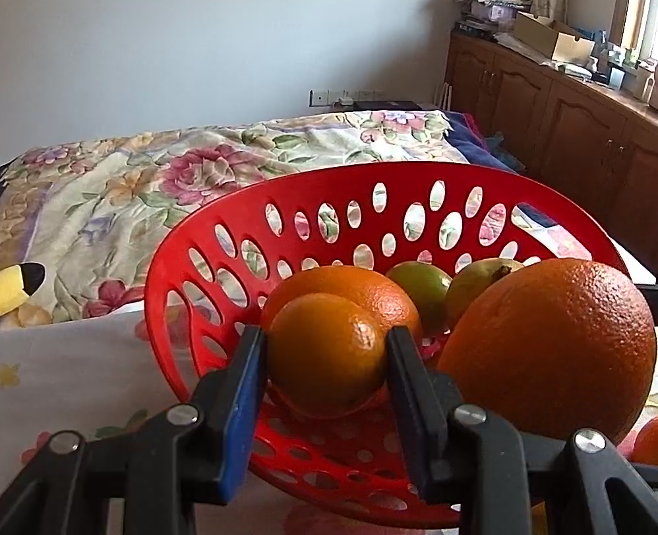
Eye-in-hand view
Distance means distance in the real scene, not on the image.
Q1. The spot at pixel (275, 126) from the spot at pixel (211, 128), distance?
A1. ~19.6 cm

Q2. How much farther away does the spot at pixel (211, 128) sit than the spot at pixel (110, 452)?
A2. ~105.1 cm

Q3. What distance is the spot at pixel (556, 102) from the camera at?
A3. ~131.4 cm

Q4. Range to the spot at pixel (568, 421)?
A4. ~9.0 cm

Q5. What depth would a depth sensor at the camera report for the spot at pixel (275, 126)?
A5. ~112.4 cm

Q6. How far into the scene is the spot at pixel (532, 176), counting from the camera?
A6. ~155.9 cm

